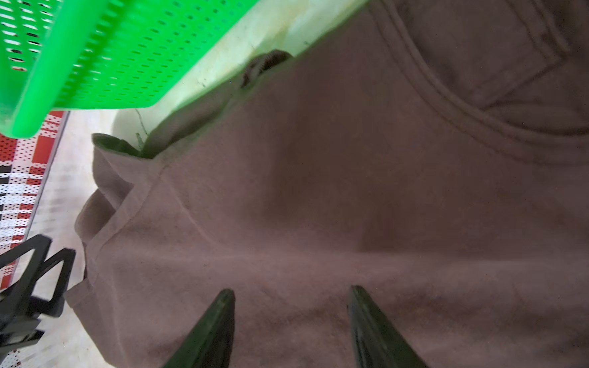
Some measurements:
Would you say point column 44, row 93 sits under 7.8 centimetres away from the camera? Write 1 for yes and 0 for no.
0
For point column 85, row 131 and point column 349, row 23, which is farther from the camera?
point column 85, row 131
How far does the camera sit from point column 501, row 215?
11.2 centimetres
